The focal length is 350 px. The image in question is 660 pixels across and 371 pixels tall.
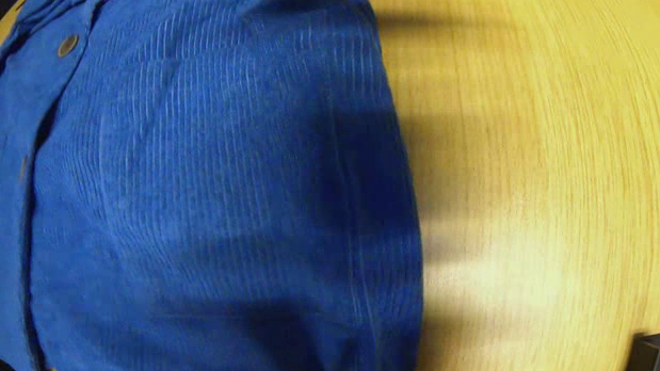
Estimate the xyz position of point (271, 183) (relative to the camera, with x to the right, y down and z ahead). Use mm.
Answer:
(-22, -1, 125)

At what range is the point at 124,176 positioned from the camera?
0.447 ft

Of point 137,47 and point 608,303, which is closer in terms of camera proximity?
point 608,303

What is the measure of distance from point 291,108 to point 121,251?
0.10 metres

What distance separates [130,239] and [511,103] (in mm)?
179

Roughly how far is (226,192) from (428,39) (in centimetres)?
11.8

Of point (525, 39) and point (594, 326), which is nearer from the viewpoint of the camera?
point (594, 326)

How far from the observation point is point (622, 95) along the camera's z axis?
12.4cm

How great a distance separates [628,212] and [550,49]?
0.10 meters

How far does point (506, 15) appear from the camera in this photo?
141 millimetres

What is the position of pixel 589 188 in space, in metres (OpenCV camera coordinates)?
(0.114, -0.005, 0.120)

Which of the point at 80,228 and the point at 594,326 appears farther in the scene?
the point at 80,228

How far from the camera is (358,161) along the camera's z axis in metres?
0.12

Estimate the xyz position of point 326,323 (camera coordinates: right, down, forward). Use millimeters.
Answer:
(-2, 57, 115)

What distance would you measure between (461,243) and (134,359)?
16.2 centimetres

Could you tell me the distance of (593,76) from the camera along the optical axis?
0.421 feet

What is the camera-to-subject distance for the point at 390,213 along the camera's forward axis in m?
0.12

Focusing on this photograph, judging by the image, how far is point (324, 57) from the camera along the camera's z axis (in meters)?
0.13

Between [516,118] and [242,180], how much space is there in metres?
0.12

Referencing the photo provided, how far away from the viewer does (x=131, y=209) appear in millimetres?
132

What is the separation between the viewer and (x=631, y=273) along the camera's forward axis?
10.9 cm
